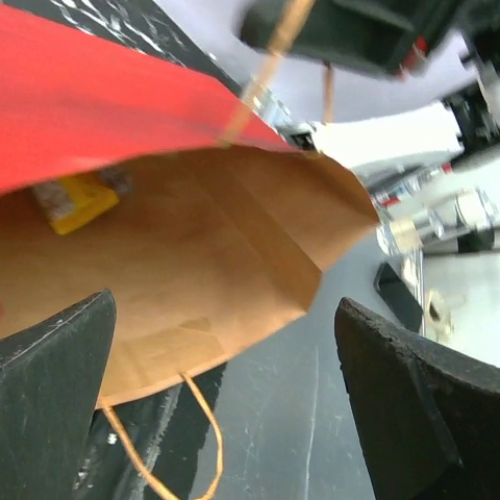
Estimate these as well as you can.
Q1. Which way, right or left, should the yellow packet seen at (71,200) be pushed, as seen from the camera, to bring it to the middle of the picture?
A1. right

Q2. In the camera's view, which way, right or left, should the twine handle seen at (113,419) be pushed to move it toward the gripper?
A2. right

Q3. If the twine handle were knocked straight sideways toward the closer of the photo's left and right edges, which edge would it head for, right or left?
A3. left

